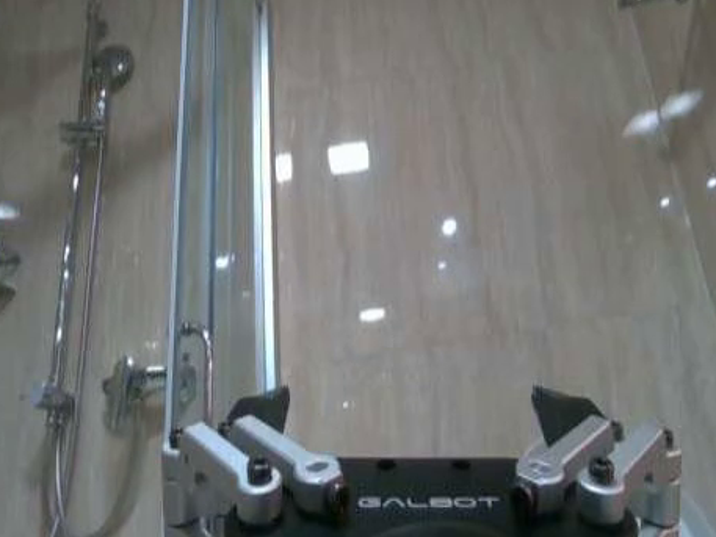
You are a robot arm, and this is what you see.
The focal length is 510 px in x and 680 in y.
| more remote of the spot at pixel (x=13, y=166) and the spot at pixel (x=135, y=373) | spot at pixel (x=13, y=166) |
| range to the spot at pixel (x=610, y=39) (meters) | 1.39 |
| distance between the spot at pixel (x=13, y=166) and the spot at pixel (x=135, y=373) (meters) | 0.63 |
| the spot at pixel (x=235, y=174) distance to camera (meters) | 1.11 |
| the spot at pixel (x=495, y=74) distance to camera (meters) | 1.39 |
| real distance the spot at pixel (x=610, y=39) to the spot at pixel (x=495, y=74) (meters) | 0.34 |
